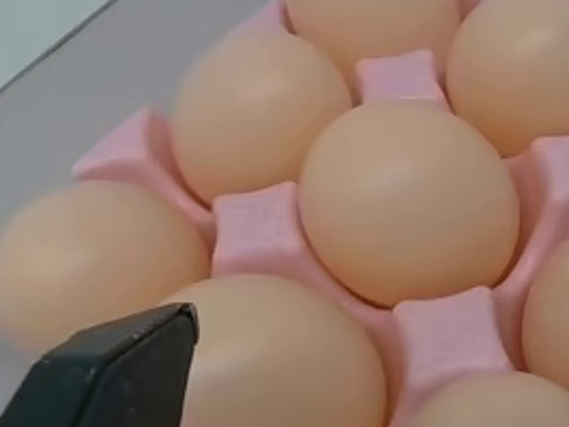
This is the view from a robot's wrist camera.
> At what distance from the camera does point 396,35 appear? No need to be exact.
Roughly 186 millimeters
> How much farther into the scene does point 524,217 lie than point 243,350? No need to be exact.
Roughly 30 millimeters
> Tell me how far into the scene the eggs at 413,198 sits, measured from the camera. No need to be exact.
Roughly 144 millimeters
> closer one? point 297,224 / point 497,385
Point 497,385
